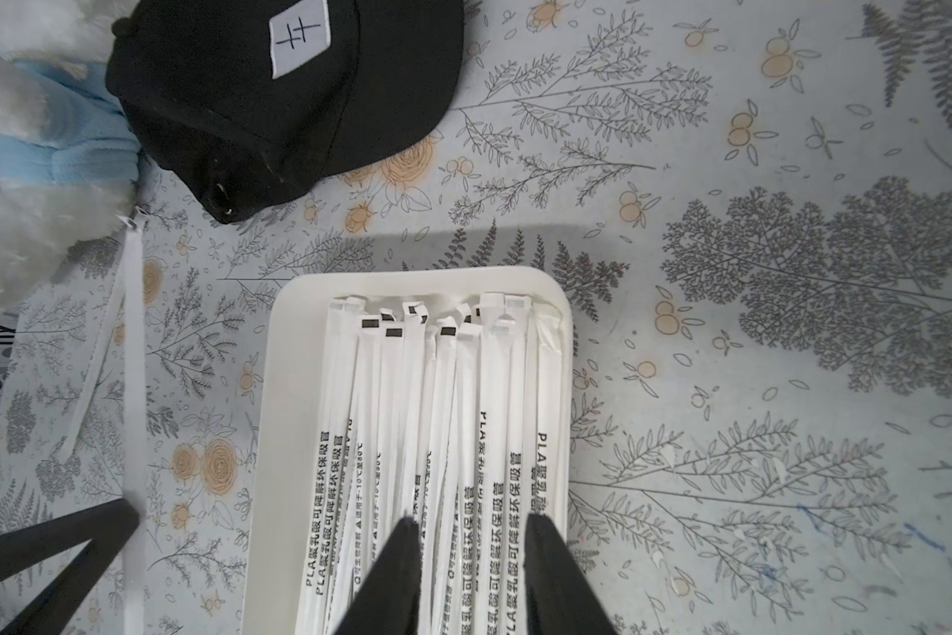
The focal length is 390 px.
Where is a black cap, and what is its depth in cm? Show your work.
Location: (258, 114)
Opposite edges: (111, 92), (453, 92)
Size in the image = 453 - 111 = 342 px
Actual size ≈ 20.9 cm
Distance from the camera = focal length · actual size / size in the image = 390 · 20.9 / 342 = 23.8 cm
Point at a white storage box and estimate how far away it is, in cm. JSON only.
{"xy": [440, 287], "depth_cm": 22.9}
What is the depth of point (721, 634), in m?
0.181
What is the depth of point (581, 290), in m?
0.220
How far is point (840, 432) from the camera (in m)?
0.173
